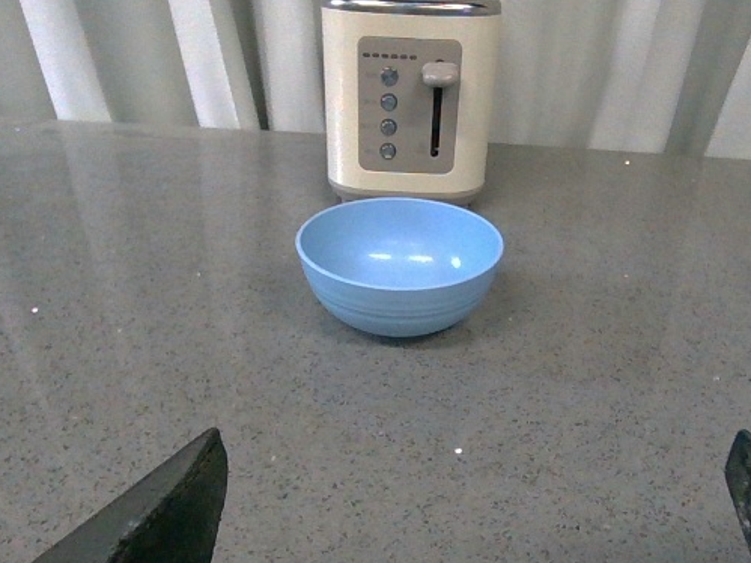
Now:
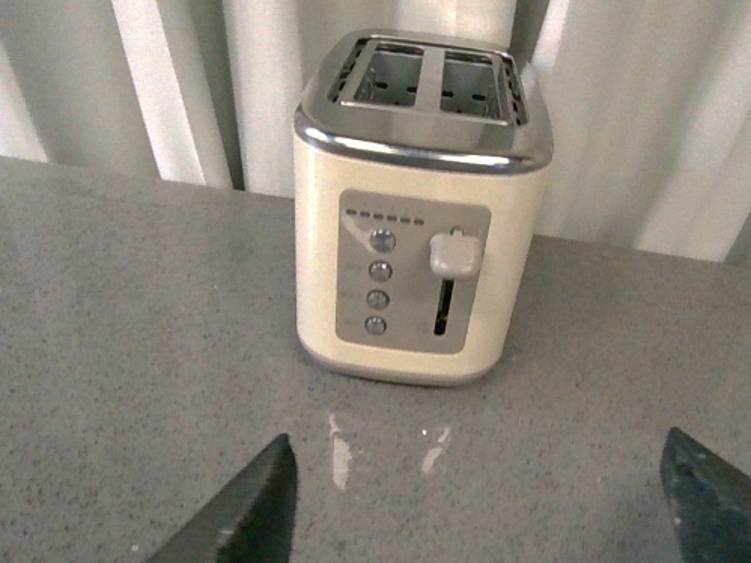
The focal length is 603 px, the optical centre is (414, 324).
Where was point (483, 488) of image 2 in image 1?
hidden
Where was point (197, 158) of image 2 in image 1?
[233, 104]
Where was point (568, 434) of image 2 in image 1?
[542, 234]
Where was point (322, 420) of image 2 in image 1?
hidden
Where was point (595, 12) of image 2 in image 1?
out of view
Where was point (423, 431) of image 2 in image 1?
hidden
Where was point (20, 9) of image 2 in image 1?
out of view
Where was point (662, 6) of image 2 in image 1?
out of view
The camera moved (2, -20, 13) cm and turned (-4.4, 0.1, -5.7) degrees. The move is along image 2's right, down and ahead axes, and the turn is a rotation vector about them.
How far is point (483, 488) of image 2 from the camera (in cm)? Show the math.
Match in image 1: hidden, so can't triangulate
Estimated depth ≈ 39.4 cm
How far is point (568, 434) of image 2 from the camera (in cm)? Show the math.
Match in image 1: (542, 234)
Lens distortion: small
Corrected for the turn = (542, 234) rotated by (4.4, -0.1, 5.7) degrees = (553, 200)
Shift in y = 200 − 434 = -234 px
Pixels from centre = 200 − 324 = -124 px
Depth = (focal length × move down − pixels from centre × move ahead) / shift = (603 × (-20) − (-124) × 13) / (-234) = (-12060 − (-1612)) / (-234) = -10448 / (-234) = 44.6 cm
